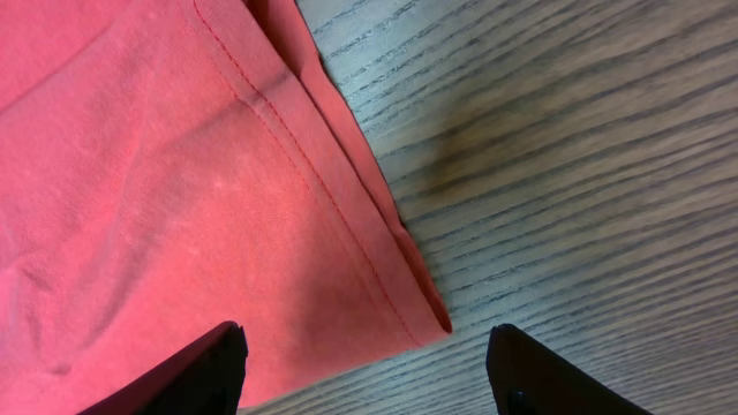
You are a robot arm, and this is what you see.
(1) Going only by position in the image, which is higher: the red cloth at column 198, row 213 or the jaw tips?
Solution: The red cloth at column 198, row 213 is higher in the image.
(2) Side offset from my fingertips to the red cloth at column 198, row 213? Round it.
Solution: For the red cloth at column 198, row 213: 0.07 meters to the left.
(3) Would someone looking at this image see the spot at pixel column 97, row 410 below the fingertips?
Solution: Yes.
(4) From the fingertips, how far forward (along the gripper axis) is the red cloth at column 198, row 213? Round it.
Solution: About 0.06 meters.
